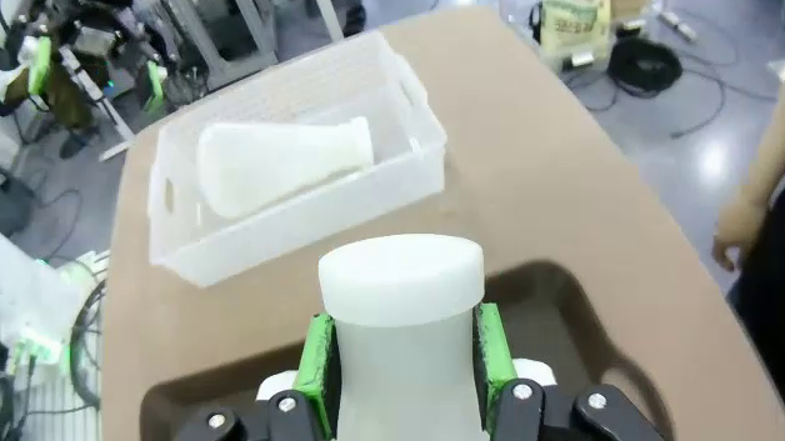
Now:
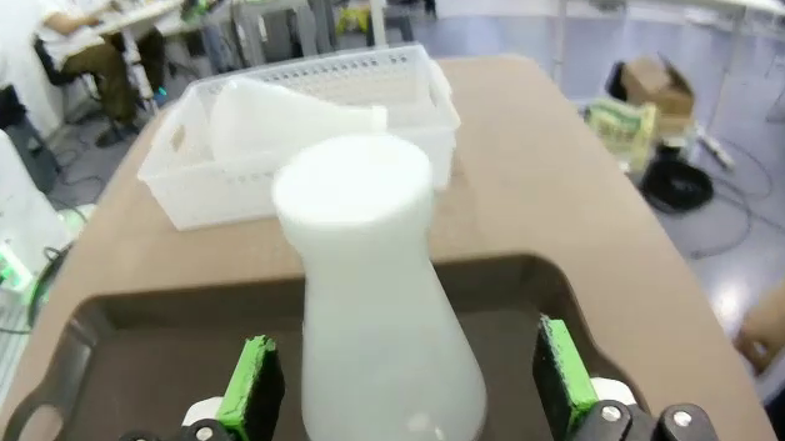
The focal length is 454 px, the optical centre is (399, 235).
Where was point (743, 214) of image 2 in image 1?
[714, 86]
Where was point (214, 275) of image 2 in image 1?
[254, 330]
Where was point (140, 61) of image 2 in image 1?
[81, 67]
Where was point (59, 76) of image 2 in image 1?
[5, 107]
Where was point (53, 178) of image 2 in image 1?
[28, 205]
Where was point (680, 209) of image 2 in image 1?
[651, 90]
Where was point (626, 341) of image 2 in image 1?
[634, 319]
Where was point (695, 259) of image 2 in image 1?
[675, 139]
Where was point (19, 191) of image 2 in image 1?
[20, 272]
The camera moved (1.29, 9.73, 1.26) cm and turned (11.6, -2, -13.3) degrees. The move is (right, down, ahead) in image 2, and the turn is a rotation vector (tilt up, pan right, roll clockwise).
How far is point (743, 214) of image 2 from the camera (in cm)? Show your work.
In image 1: (714, 86)
Lens distortion: too large to triangulate
Estimated depth ≈ 158.3 cm
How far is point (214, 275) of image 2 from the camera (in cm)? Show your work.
In image 1: (254, 330)
Lens distortion: too large to triangulate
Estimated depth ≈ 35.9 cm
